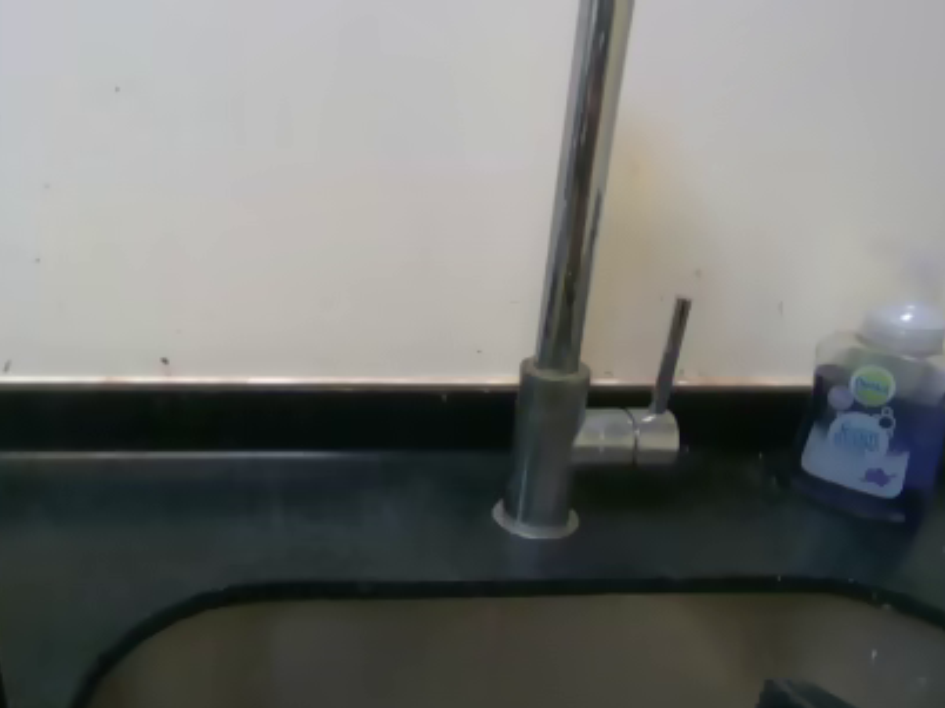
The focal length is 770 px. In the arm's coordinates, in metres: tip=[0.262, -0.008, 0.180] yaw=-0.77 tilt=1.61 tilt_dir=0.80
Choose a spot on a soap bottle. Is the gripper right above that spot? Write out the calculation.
Soap bottle: pixel (882, 436)
Going straight down, the gripper lands: below the image
Error right in the image ≈ 0.282 m
Error up in the image ≈ 0.321 m
Image right, in the arm's axes = (cos(yaw), sin(yaw)) = (cos(-0.77), sin(-0.77)) = (0.718, -0.696)
Image up, in the arm's axes = (-sin(yaw), cos(yaw)) = (0.696, 0.718)
Move = error right * image right + error up * image up = 0.282 * (0.718, -0.696) + 0.321 * (0.696, 0.718) = (0.426, 0.034) m
Target = tip + move = (0.262, -0.008) + (0.426, 0.034) = (0.688, 0.026) m
Length of the move = sqrt(0.426^2 + 0.034^2) = 0.427 m
Lined up (within 0.02 m)? 0.427 >= 0.02, so no
